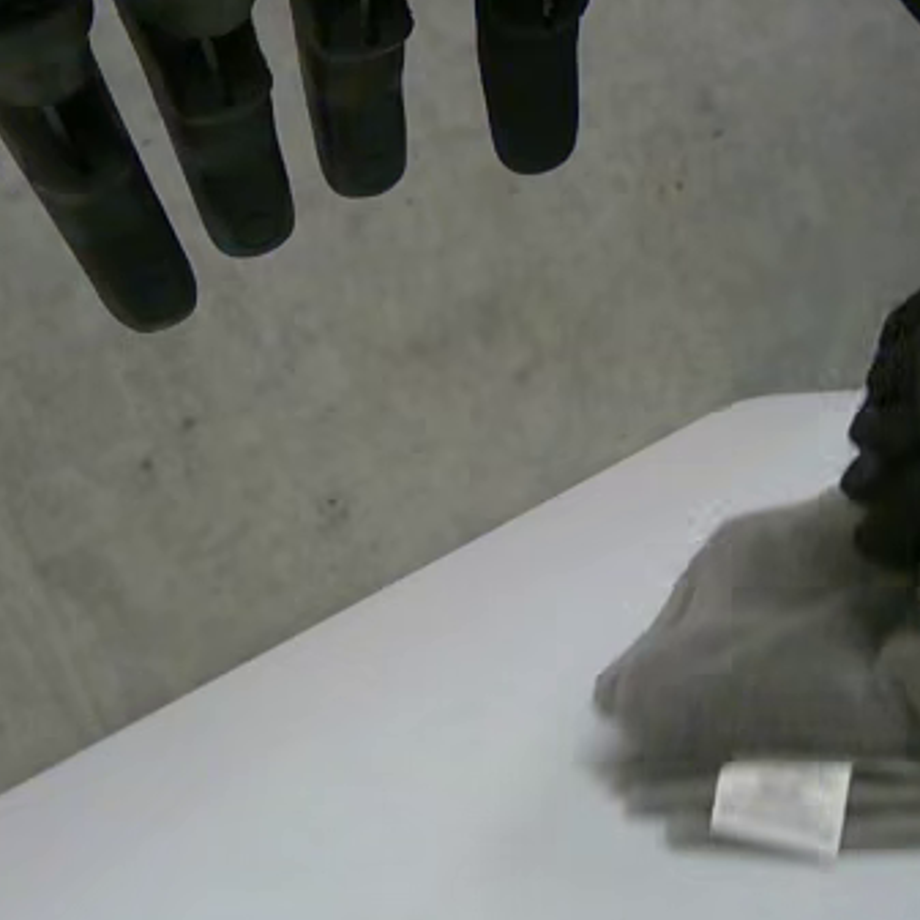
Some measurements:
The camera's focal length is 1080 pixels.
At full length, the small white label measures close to five centimetres.
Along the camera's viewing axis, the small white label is thirty-nine centimetres out.
